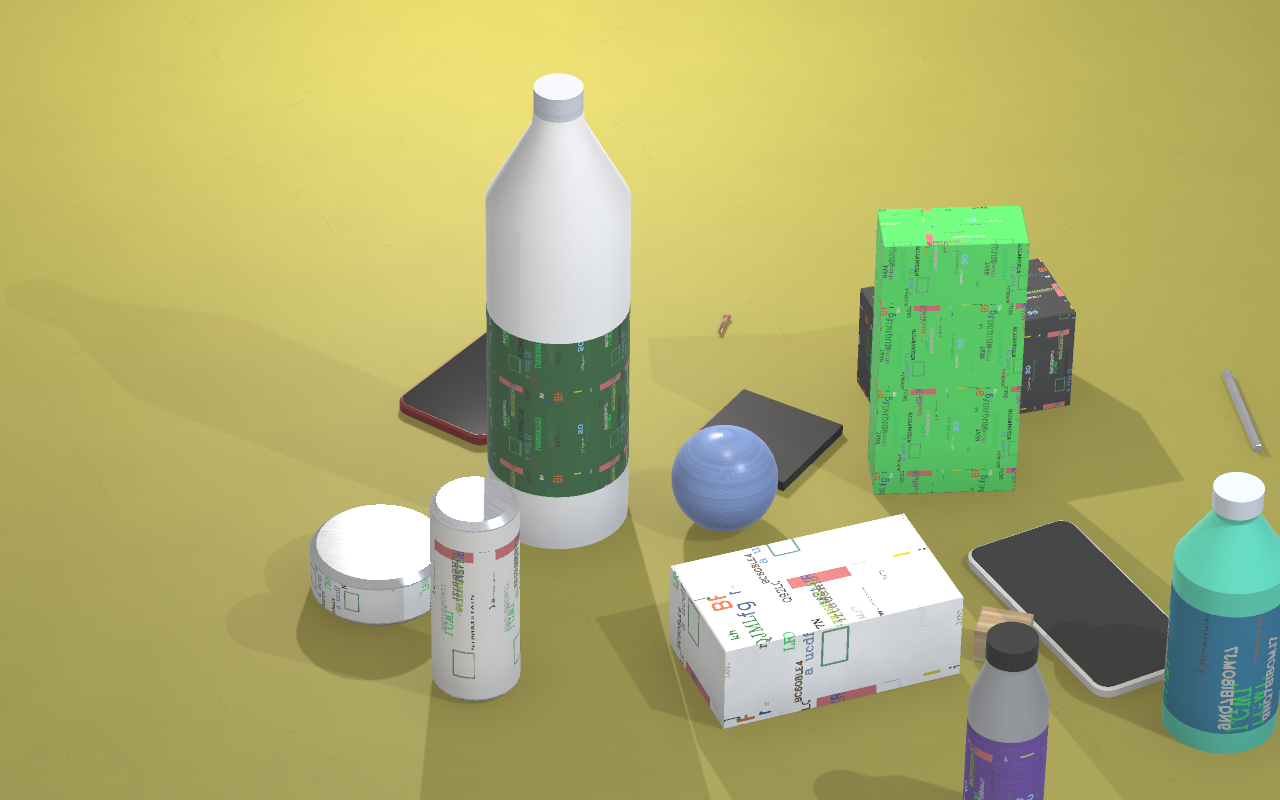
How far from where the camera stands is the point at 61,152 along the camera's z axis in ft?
12.608

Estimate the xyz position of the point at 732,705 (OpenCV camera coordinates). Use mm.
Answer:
(55, 181, 3325)

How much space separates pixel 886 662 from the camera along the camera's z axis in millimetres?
3352

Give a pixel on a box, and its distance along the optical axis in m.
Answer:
[947,349], 3.466 m

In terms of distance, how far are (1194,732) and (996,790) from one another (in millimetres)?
165

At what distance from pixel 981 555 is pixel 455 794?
391 mm

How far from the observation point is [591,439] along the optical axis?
11.273 ft

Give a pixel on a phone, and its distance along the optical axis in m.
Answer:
(1078,605), 3.423 m

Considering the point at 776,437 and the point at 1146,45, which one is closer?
the point at 776,437

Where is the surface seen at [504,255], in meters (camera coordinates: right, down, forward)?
(-0.081, -0.087, 3.368)

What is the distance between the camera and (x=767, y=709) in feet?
10.949

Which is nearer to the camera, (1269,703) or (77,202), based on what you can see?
(1269,703)

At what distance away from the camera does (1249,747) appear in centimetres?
332.2

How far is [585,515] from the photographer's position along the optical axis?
11.377ft

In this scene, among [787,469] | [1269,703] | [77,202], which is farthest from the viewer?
[77,202]

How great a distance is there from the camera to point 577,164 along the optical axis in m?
3.341

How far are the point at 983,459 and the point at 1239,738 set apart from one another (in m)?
0.295

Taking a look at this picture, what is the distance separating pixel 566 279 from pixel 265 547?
0.902ft

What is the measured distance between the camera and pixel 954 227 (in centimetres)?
343.6
